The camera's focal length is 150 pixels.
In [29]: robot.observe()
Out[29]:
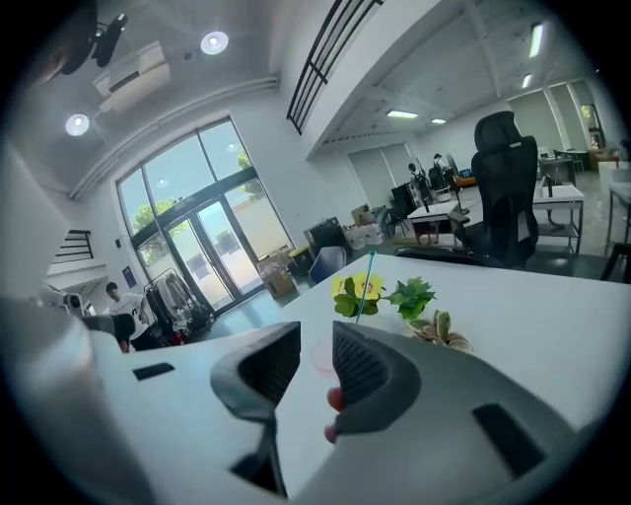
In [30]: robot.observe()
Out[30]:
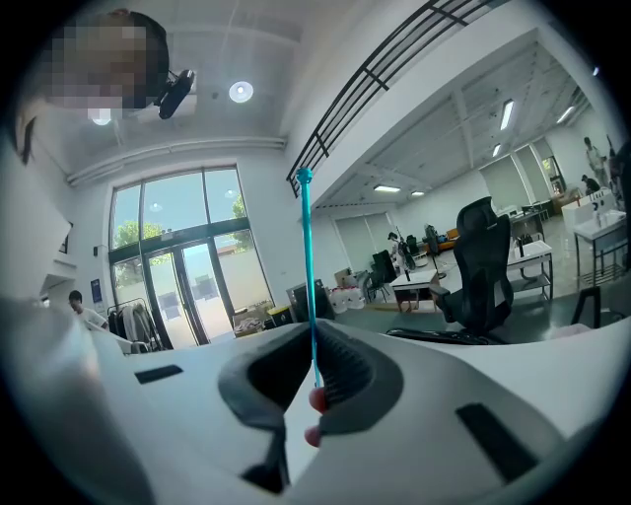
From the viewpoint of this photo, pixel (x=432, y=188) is 4.29 meters away.
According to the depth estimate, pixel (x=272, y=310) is 2.80 meters from the camera.
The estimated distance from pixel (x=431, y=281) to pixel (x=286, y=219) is 3.18 meters.
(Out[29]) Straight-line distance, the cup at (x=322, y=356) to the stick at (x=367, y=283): 0.21 meters.
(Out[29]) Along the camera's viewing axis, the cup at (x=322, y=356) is 0.30 meters out.
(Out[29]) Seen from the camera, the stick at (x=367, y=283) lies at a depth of 0.25 meters.
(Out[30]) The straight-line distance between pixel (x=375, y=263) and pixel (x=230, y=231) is 4.20 meters.
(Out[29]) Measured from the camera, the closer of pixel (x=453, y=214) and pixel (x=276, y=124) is pixel (x=453, y=214).
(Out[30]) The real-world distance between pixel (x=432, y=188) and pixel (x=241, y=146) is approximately 6.24 meters.
